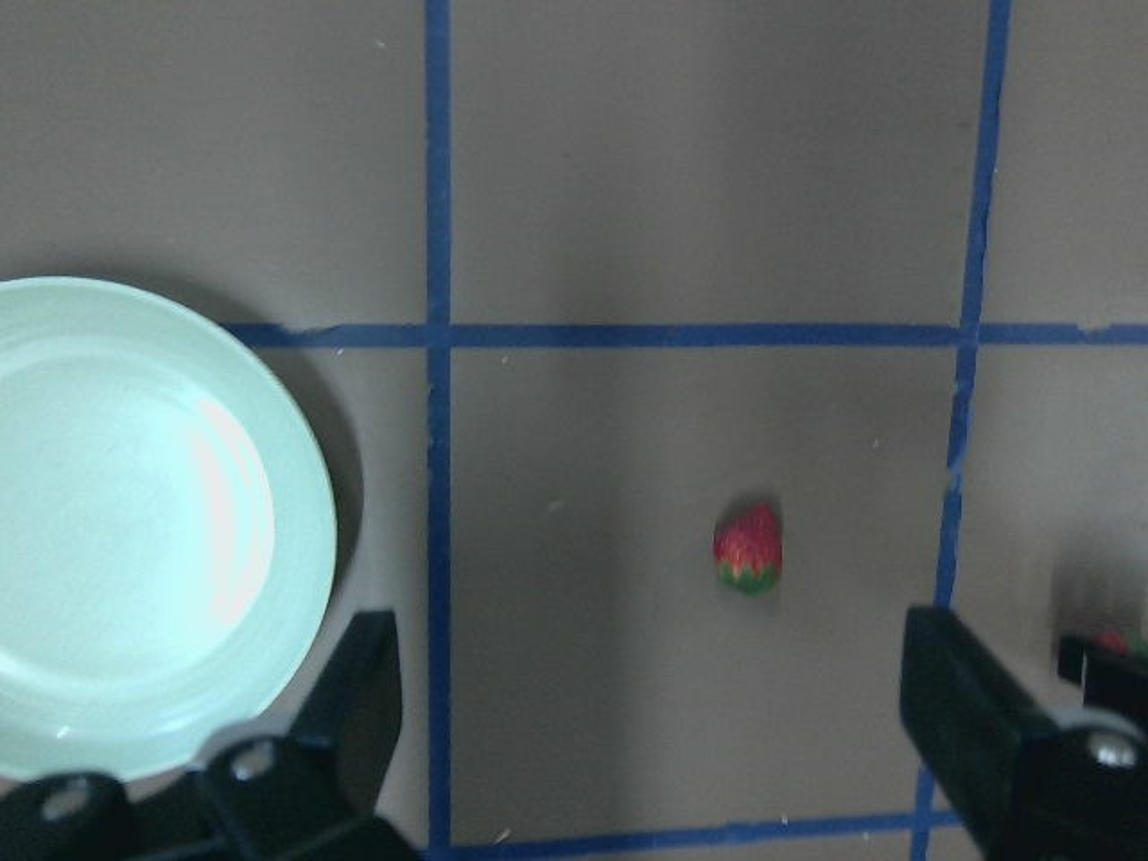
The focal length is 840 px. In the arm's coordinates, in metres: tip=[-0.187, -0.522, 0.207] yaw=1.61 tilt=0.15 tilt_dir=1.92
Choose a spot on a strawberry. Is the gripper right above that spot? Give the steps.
Strawberry: pixel (747, 546)
Going straight down, the gripper lands at: (558, 441)
Gap right in the image ≈ 0.079 m
Gap up in the image ≈ -0.045 m
Image right, in the arm's axes = (cos(yaw), sin(yaw)) = (cos(1.61), sin(1.61)) = (-0.039, 0.999)
Image up, in the arm's axes = (-sin(yaw), cos(yaw)) = (-0.999, -0.039)
Move = gap right * image right + gap up * image up = 0.079 * (-0.039, 0.999) + (-0.045) * (-0.999, -0.039) = (0.042, 0.081) m
Goal = tip + move = (-0.187, -0.522) + (0.042, 0.081) = (-0.145, -0.441) m
Distance to move = sqrt(0.042^2 + 0.081^2) = 0.091 m
Lined up (within 0.02 m)? 0.091 >= 0.02, so no
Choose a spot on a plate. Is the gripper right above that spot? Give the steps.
Plate: pixel (169, 510)
Going straight down, the gripper lands at: (558, 441)
Gap right in the image ≈ -0.161 m
Gap up in the image ≈ -0.021 m
Image right, in the arm's axes = (cos(yaw), sin(yaw)) = (cos(1.61), sin(1.61)) = (-0.039, 0.999)
Image up, in the arm's axes = (-sin(yaw), cos(yaw)) = (-0.999, -0.039)
Move = gap right * image right + gap up * image up = -0.161 * (-0.039, 0.999) + (-0.021) * (-0.999, -0.039) = (0.027, -0.160) m
Goal = tip + move = (-0.187, -0.522) + (0.027, -0.160) = (-0.160, -0.682) m
Distance to move = sqrt(0.027^2 + (-0.160)^2) = 0.162 m
Lined up (within 0.02 m)? 0.162 >= 0.02, so no
